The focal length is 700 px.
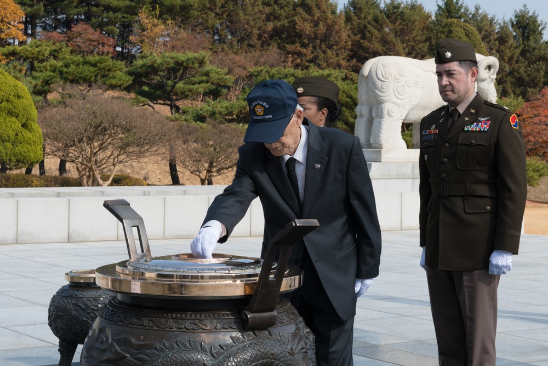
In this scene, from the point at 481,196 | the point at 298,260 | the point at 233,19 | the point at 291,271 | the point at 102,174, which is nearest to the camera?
the point at 291,271

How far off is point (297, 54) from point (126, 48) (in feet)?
30.9

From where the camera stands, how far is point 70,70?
26.5m

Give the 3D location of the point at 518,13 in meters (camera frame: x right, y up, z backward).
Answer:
(15.17, 10.46, -43.28)

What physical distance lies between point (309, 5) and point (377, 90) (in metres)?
27.0

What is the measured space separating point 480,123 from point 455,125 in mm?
116

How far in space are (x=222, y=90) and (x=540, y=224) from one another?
15.1 meters

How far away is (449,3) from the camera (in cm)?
4181

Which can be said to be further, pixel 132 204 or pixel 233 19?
pixel 233 19

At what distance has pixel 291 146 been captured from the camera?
8.29 ft

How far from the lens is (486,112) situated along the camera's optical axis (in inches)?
124

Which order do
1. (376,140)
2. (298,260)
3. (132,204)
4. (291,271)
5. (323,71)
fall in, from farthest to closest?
(323,71)
(376,140)
(132,204)
(298,260)
(291,271)

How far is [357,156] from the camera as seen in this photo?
269cm

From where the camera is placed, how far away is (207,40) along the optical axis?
1414 inches

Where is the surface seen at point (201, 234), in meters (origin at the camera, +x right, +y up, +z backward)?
(-0.24, -0.17, -2.32)

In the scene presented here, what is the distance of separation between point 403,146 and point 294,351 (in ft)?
39.2

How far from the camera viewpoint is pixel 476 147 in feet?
10.2

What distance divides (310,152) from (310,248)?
36 centimetres

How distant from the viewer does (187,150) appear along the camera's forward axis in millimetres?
23969

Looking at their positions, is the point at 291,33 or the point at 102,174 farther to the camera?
the point at 291,33

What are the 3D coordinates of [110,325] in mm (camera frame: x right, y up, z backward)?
(-472, -411, -2021)

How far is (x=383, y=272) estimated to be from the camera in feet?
25.2

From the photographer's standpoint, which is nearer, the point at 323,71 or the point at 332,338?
the point at 332,338
